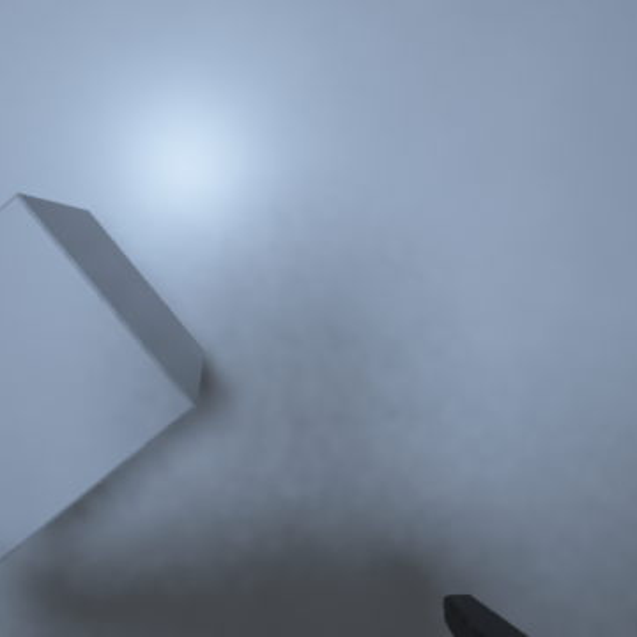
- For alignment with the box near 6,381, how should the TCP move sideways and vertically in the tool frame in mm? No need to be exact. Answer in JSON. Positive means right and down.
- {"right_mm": -42, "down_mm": -47}
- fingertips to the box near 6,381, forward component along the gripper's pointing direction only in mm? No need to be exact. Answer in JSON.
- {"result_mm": 15}
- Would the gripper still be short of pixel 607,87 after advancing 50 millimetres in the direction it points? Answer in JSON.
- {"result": true}
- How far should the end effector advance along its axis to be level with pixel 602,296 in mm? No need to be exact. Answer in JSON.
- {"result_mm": 92}
